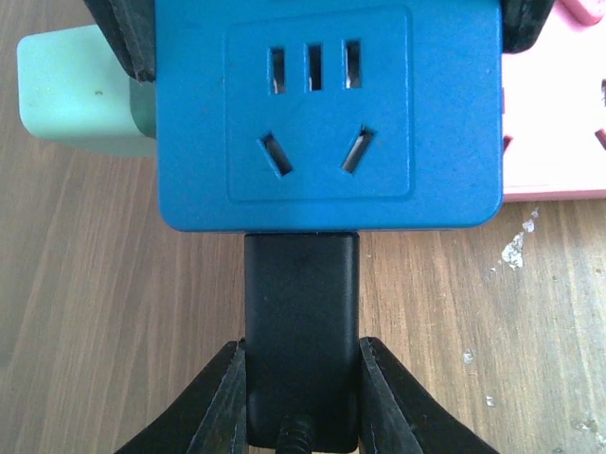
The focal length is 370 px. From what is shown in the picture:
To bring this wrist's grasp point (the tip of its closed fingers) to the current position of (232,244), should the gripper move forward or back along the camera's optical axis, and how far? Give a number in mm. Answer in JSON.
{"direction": "forward", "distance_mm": 62}

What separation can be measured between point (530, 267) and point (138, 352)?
0.155 m

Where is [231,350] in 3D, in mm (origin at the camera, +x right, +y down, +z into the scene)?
(-16, 27, 85)

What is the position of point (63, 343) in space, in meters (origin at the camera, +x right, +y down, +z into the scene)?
(-0.101, 0.048, 0.156)

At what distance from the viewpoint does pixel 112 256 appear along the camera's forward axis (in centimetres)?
16.4

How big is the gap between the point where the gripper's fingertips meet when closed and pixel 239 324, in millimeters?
57

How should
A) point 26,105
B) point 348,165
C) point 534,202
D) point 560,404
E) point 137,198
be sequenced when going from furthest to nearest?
point 137,198
point 534,202
point 560,404
point 26,105
point 348,165

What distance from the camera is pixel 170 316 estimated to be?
15.2 centimetres

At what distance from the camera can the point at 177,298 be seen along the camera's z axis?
154mm

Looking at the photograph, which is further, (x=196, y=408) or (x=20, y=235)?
(x=20, y=235)

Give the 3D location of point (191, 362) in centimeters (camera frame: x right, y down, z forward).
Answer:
(-4.3, 5.2, 14.5)

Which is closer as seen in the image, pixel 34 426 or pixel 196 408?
pixel 196 408

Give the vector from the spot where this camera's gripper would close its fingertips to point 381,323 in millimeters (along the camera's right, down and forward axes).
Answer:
(29, 0, 43)

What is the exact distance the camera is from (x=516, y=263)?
137mm

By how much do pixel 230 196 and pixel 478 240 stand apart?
0.366 ft

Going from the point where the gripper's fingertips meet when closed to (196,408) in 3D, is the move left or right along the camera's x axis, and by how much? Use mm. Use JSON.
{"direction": "left", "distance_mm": 18}

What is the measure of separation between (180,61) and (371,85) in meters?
0.034

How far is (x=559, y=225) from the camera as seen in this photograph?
5.44 inches

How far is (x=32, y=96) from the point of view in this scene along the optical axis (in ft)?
0.283

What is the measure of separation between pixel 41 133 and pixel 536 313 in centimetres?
16.1

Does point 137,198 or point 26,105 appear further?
point 137,198

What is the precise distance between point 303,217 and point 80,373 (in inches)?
5.55

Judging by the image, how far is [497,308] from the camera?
133 millimetres

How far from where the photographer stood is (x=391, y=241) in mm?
147

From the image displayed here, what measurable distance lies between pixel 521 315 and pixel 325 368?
0.297ft

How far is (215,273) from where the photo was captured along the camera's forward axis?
154mm

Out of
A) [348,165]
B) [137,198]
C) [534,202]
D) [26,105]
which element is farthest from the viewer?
[137,198]
